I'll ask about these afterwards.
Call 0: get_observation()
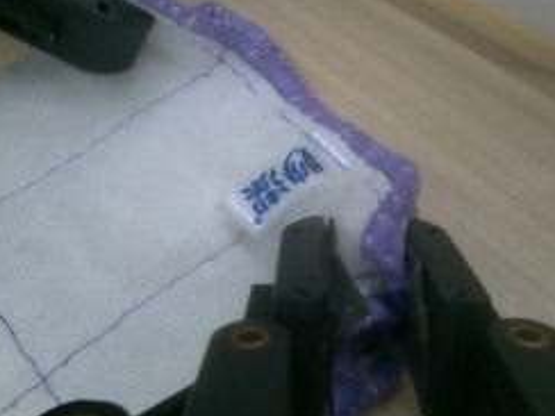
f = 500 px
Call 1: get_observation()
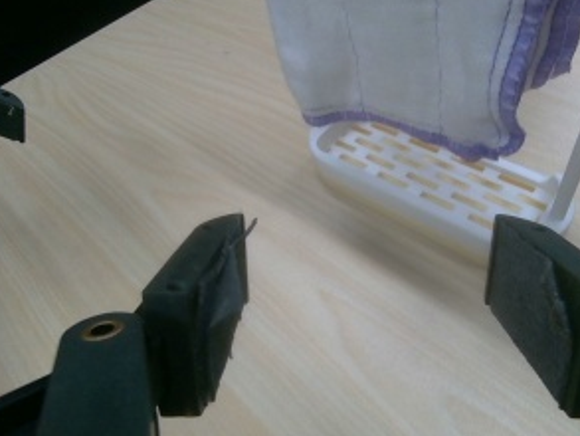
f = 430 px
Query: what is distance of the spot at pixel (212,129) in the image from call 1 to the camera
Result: 35.8 centimeters
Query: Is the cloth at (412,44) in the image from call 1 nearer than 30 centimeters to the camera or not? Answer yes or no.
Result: yes
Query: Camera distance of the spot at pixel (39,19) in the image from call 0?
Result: 12.3 centimeters
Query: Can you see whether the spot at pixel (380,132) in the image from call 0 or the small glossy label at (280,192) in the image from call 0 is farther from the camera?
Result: the spot at pixel (380,132) in the image from call 0
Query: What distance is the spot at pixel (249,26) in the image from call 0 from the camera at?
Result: 12.1 centimeters
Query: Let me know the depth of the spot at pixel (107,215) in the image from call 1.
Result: 32.5 centimeters
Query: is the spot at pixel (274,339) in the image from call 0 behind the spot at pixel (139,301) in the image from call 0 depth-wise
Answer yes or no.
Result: no
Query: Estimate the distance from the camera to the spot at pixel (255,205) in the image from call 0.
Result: 9.7 centimeters
